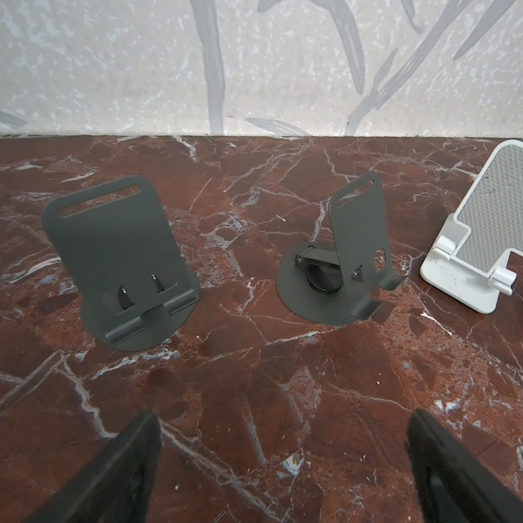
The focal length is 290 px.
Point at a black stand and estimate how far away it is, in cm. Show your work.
Pixel: (116, 246)
Edges: (93, 187), (158, 344)
Size in pixels = sqrt((158 - 93)^2 + (344 - 187)^2) = 170 px
Real size: about 11.0 cm
Depth = focal length * real size / size in pixels = 290 * 11.0 / 170 = 18.8 cm
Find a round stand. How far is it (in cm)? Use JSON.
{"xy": [322, 309], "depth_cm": 23.9}
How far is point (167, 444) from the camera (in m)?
0.17
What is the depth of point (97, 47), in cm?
33.8
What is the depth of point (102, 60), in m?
0.35
